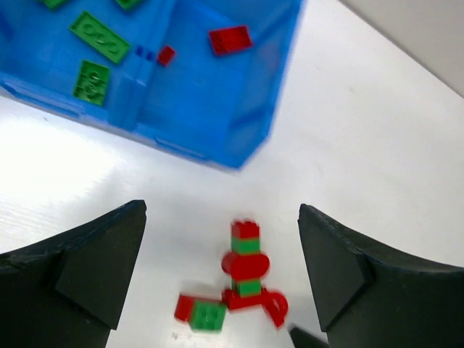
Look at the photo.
Measured only along the gripper's pointing direction, how far away from the fingertips is the small green brick at <208, 315>? I need it in metres. Number only.

0.011

What's the forward offset of the tiny green lego at <85, 27> from the fingertips along the tool axis? I need it in metres. Number only.

0.270

Side offset from my fingertips to the small green brick at <208, 315>? I need it in metres. Number only. Count right as positive.

-0.024

What is the lateral distance, with direction, from the gripper tips to the tiny green lego at <85, 27>? I need it in metres. Number only. Positive means right.

-0.172

How far should you strafe to line up with the small green lego at <250, 288>? I need it in metres. Number only. Use signs: + is right.

0.031

How far must you still advance to be level with the small green lego at <250, 288>? I need it in metres. Number only.

0.049

